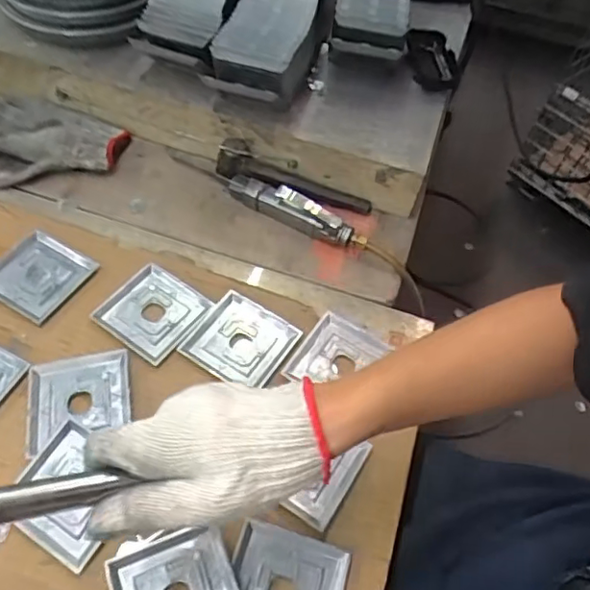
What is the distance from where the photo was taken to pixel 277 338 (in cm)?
58.2

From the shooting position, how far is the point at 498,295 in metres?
1.533

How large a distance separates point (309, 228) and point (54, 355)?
0.297 metres

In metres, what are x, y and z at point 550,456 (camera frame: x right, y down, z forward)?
(0.245, 0.155, 0.576)

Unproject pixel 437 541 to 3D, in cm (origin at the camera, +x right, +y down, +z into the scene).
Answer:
(12.3, 21.2, 51.5)

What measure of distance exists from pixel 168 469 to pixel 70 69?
56.4 cm

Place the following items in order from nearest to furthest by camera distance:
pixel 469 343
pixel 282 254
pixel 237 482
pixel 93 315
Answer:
pixel 237 482
pixel 469 343
pixel 93 315
pixel 282 254

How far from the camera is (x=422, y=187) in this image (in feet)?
2.171

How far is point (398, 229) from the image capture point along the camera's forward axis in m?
0.687

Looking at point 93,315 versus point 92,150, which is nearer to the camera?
point 93,315

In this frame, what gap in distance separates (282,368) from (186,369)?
0.090m

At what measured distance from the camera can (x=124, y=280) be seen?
24.34 inches

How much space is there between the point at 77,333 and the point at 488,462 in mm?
421

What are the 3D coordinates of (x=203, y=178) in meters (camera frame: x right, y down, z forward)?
(-0.110, -0.141, 0.704)

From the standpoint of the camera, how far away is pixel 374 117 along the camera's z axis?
69.3 centimetres

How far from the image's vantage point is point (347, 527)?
493 millimetres

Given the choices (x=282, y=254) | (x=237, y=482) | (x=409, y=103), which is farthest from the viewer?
(x=409, y=103)

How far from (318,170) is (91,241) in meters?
0.268

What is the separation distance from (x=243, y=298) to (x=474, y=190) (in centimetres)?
127.3

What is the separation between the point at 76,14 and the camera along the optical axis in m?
0.708

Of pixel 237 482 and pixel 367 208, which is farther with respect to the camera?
pixel 367 208

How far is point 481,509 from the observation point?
53.2 cm

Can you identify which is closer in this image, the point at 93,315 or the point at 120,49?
the point at 93,315
